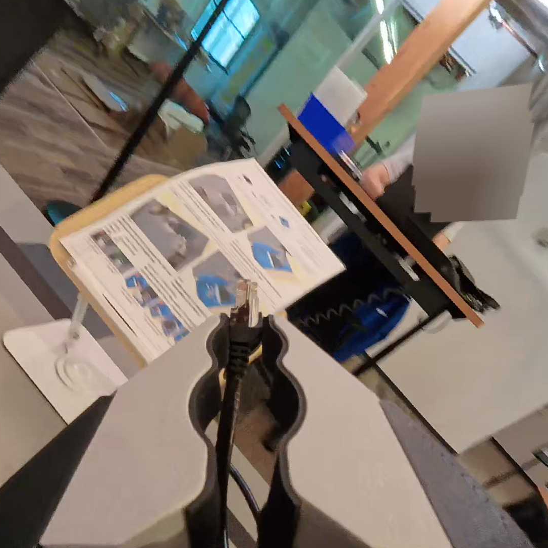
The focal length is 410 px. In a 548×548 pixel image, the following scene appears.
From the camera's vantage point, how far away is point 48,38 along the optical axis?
1.273 m

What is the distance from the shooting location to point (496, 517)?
64mm

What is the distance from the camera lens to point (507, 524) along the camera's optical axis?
0.063 meters

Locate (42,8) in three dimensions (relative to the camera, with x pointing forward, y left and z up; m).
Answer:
(1.299, 0.669, 0.718)

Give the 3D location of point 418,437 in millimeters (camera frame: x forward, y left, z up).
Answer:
(81, -30, -35)

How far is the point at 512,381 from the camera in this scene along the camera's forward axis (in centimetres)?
432.1

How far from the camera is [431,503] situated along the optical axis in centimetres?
6.6

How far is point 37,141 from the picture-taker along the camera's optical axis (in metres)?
2.788

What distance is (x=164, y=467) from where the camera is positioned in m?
0.069

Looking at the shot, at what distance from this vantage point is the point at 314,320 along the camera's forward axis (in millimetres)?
1879

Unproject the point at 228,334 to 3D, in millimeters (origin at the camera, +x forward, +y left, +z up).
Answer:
(129, 15, -22)

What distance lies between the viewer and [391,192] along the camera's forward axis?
77.32 inches
